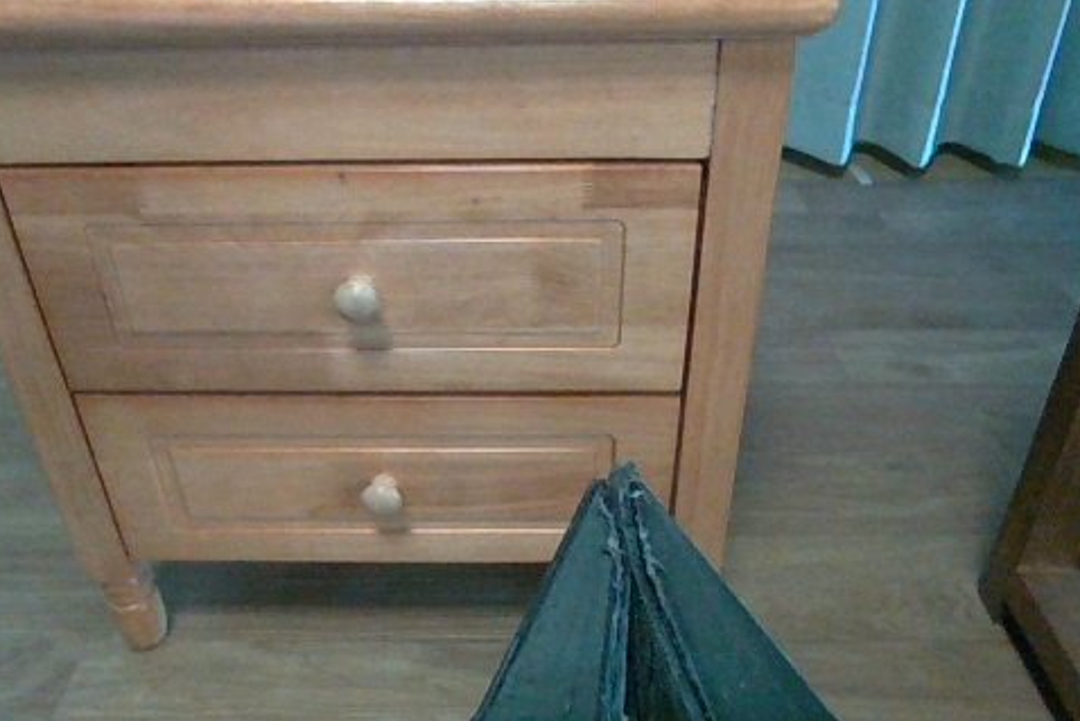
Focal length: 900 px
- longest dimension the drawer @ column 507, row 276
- 36.5 centimeters
